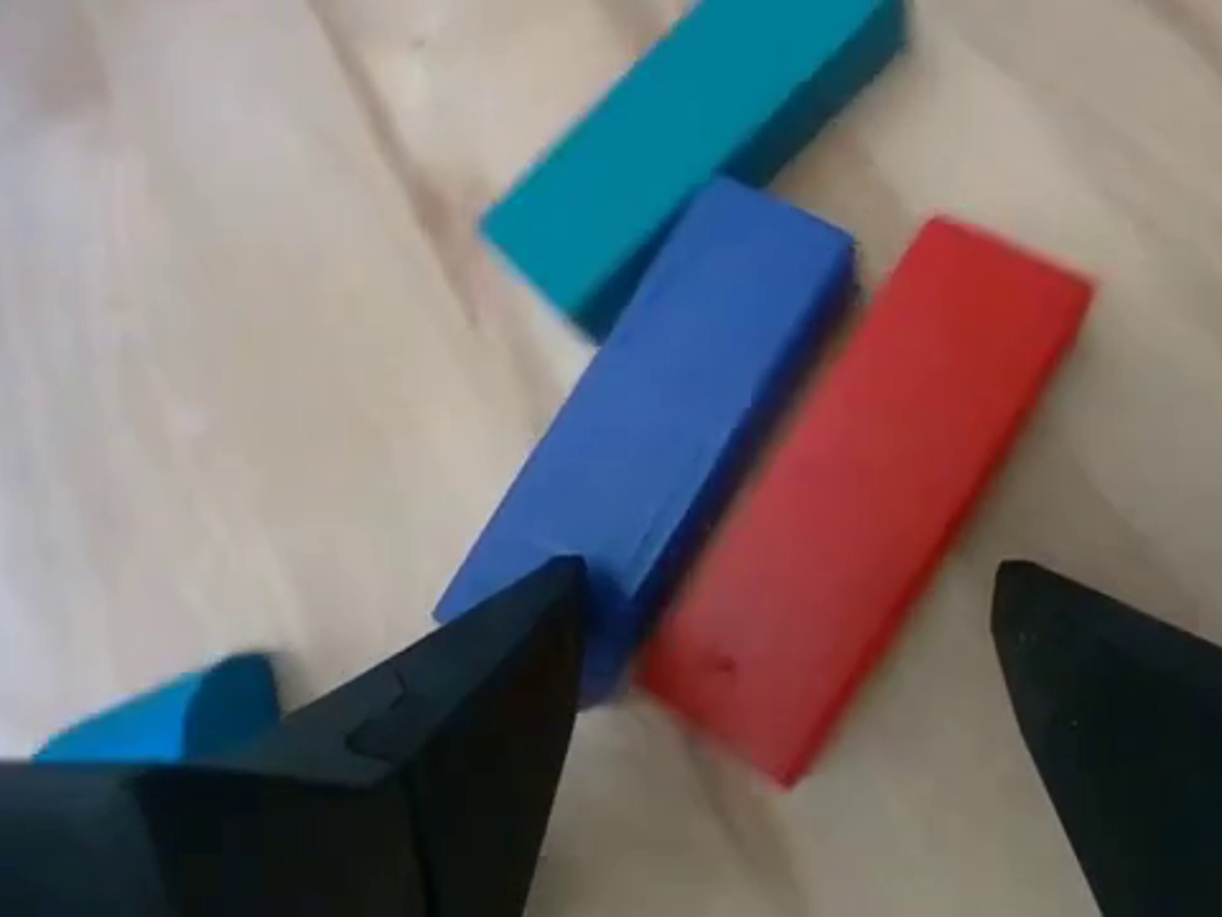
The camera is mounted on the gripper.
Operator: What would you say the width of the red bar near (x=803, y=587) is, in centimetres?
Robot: About 2 cm across.
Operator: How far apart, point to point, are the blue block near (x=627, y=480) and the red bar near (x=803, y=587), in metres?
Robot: The distance is about 0.03 m.
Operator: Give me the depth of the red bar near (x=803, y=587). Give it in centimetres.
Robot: Around 10 cm.
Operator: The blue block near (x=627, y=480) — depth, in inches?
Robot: About 4 in.
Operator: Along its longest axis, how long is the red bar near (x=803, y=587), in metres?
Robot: I'd guess 0.07 m.
